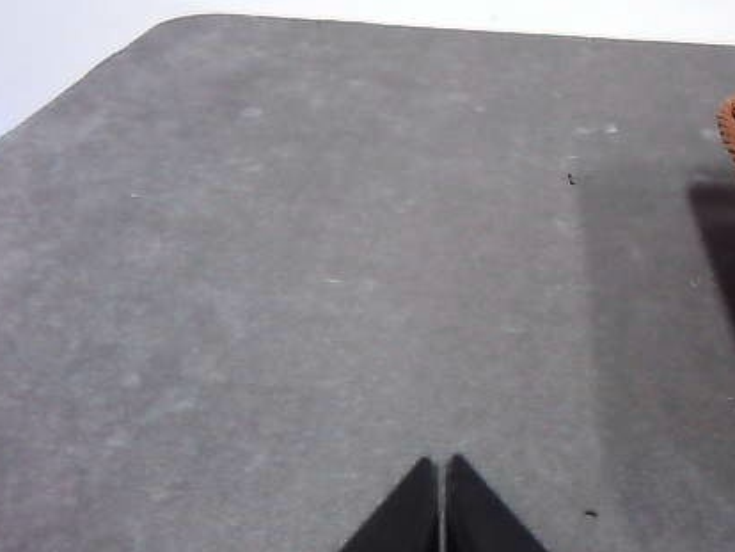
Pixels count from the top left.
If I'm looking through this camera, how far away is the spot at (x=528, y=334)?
Somewhere near 33.6 cm.
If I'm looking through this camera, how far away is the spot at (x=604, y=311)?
Somewhere near 34.9 cm.
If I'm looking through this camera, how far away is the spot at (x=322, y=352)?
Somewhere near 32.9 cm.
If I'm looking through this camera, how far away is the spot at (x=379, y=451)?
Somewhere near 28.2 cm.
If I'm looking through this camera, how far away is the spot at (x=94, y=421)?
Somewhere near 29.8 cm.
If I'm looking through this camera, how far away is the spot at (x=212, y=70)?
Somewhere near 62.3 cm.
